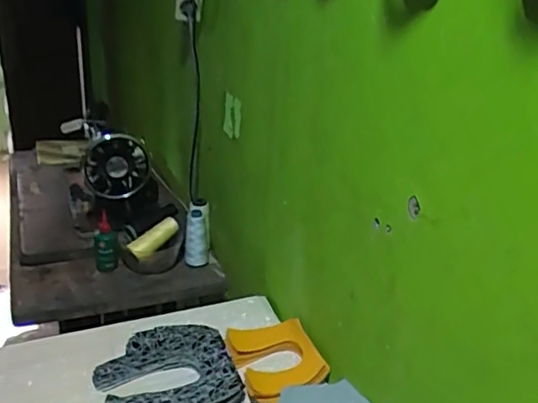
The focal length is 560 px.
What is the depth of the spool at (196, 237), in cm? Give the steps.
Opposite edges: (199, 198), (196, 267)
True size ≈ 13.9 cm
Size in pixels = √((199 - 196)² + (267 - 198)²) = 69 px
Distance = focal length × true size / size in pixels = 560 × 13.9 / 69 = 112.8 cm
